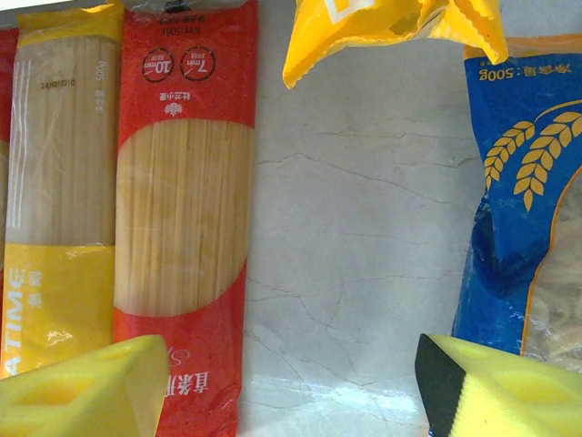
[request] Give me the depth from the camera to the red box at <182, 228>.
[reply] 20.1 cm.
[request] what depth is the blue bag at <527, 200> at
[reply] 15.2 cm.
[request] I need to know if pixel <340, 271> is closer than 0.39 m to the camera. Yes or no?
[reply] Yes.
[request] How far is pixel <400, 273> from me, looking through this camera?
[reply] 20.4 cm.
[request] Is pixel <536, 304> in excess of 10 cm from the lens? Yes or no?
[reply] Yes.
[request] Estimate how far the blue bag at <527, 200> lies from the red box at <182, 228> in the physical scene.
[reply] 17.0 cm.
